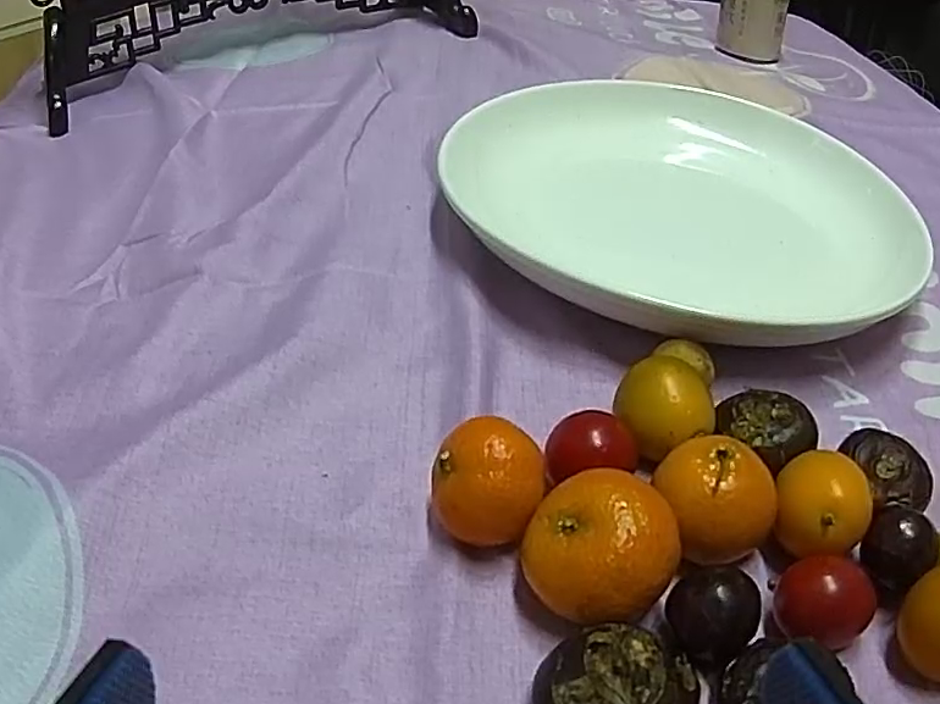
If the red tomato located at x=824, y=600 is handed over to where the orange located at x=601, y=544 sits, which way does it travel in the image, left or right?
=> Left.
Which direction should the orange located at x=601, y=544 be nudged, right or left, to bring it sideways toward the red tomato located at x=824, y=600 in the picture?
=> Right.
